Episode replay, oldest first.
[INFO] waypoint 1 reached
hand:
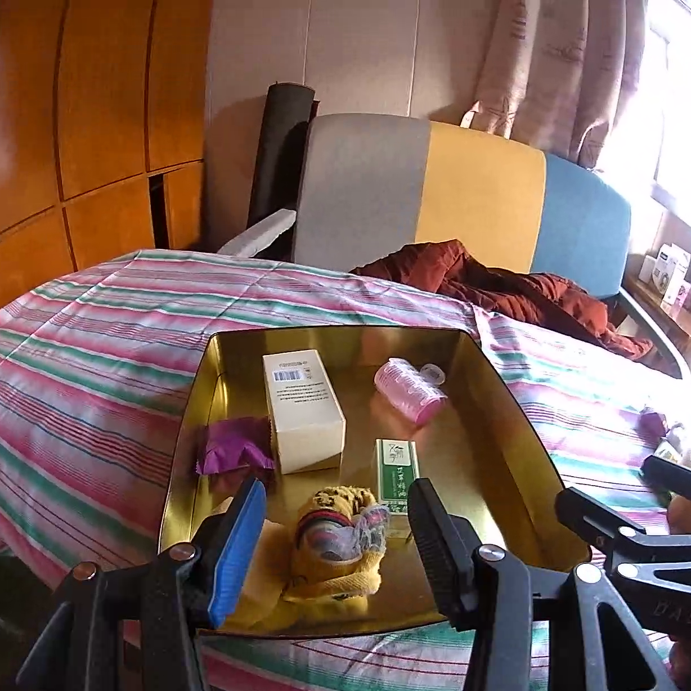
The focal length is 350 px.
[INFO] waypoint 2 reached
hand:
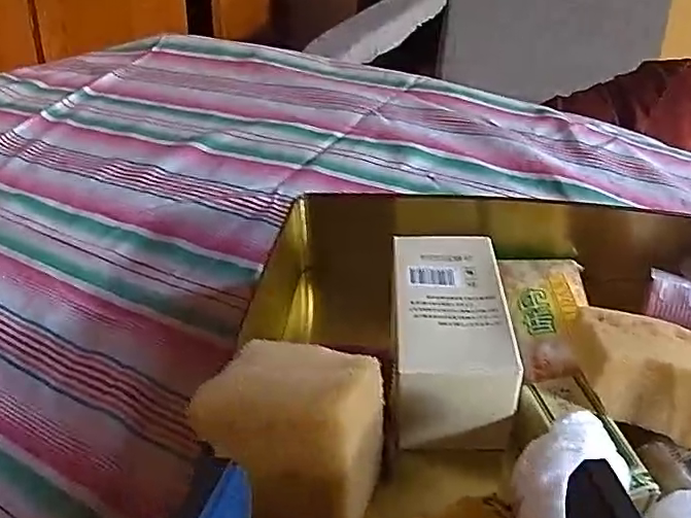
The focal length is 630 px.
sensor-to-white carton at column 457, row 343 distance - 0.262 m
